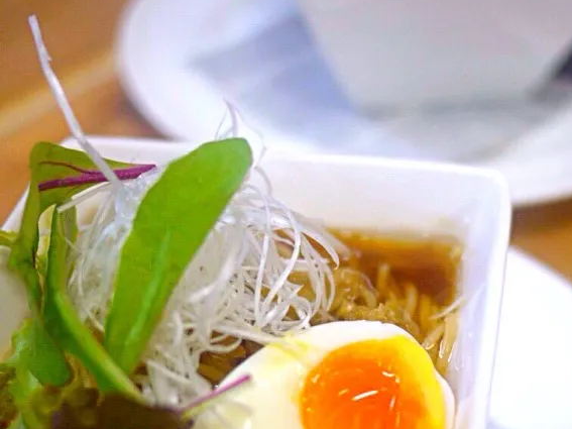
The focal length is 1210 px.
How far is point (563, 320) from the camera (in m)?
0.30
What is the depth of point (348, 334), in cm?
25.4
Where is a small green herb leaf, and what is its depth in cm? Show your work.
Position in the image: (169, 239)
Edge pixels: (109, 352), (230, 138)
Apparent size = √((230 − 109)² + (352 − 138)²) = 246 px
Physical size ≈ 4.7 cm
Depth = focal length × physical size / apparent size = 1210 × 4.7 / 246 = 23.1 cm
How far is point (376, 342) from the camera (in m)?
0.25
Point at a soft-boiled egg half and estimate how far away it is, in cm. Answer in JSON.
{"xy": [331, 427], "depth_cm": 24.0}
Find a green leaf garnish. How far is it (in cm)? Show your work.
Position in the image: (28, 248)
Edge pixels: (38, 378), (48, 141)
Apparent size = √((48 − 38)² + (378 − 141)²) = 237 px
Physical size ≈ 4.6 cm
Depth = focal length × physical size / apparent size = 1210 × 4.6 / 237 = 23.5 cm
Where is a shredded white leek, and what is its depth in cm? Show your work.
Position in the image: (216, 286)
Edge pixels: (73, 300), (337, 263)
Apparent size = √((337 − 73)² + (300 − 263)²) = 267 px
Physical size ≈ 5.4 cm
Depth = focal length × physical size / apparent size = 1210 × 5.4 / 267 = 24.5 cm
